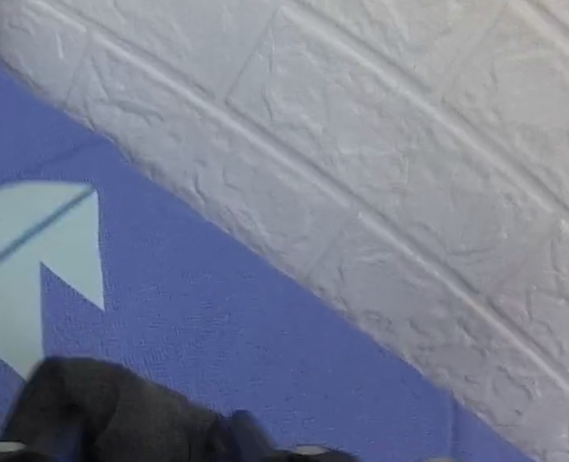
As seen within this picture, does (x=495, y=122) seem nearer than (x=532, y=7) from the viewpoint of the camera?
No

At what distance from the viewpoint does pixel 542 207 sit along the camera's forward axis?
1.004ft

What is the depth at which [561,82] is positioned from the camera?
0.28m

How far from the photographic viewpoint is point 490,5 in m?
0.27

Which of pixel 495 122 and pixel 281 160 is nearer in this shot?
pixel 495 122

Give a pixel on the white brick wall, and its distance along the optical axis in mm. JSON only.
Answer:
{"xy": [383, 53], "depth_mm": 299}

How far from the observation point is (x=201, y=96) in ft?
1.10

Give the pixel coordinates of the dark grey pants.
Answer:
[134,440]

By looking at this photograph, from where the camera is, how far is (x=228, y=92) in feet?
1.08

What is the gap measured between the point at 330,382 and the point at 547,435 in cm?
19.3

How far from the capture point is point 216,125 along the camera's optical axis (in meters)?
0.34

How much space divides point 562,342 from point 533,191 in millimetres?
96

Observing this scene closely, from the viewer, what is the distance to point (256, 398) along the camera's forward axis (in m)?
0.23

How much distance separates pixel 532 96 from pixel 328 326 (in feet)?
0.52

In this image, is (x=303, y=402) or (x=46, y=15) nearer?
(x=303, y=402)

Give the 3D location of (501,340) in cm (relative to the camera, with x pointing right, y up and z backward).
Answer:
(13.4, -6.2, -34.3)

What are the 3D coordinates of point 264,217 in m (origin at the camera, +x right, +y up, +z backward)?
(-0.012, 0.008, -0.355)

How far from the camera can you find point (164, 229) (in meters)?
0.28
